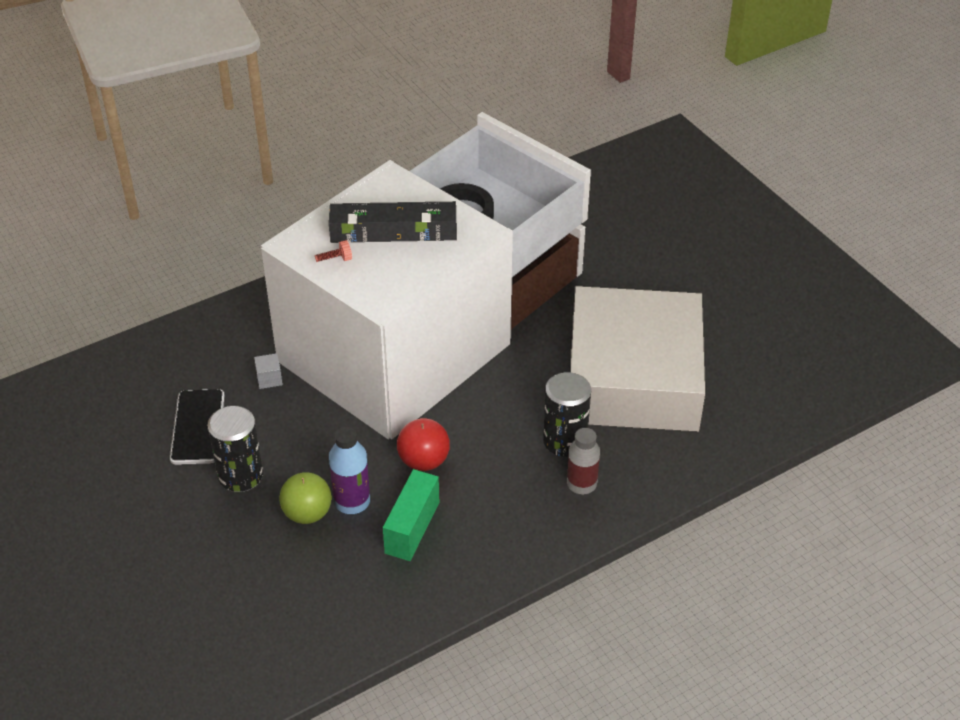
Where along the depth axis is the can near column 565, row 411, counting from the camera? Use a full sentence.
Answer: The distance between the lens and the can near column 565, row 411 is 2.09m.
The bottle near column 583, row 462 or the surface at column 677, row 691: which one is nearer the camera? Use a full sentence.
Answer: Comparing how far the bottle near column 583, row 462 and the surface at column 677, row 691 are from the camera, the nearer is the bottle near column 583, row 462.
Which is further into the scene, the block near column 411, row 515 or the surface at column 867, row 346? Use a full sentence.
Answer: Comparing how far the block near column 411, row 515 and the surface at column 867, row 346 are from the camera, the farther is the surface at column 867, row 346.
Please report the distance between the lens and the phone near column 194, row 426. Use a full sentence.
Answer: The phone near column 194, row 426 has a depth from the camera of 2.20m.
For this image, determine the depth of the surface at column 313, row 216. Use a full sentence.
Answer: The surface at column 313, row 216 has a depth from the camera of 2.19m.
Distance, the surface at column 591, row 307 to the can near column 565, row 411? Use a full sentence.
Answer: From the surface at column 591, row 307 to the can near column 565, row 411 it is 0.24m.
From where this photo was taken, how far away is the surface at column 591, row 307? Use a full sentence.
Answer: The estimated depth of the surface at column 591, row 307 from the camera is 2.27m.
